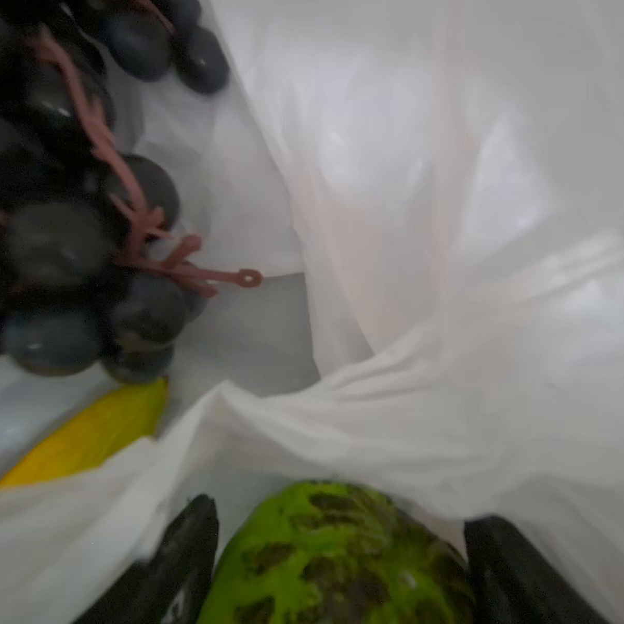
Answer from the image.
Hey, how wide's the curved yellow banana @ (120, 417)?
16mm
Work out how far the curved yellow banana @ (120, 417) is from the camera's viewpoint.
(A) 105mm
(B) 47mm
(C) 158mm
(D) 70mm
A
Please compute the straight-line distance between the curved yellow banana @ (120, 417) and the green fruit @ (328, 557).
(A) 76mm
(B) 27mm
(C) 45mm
A
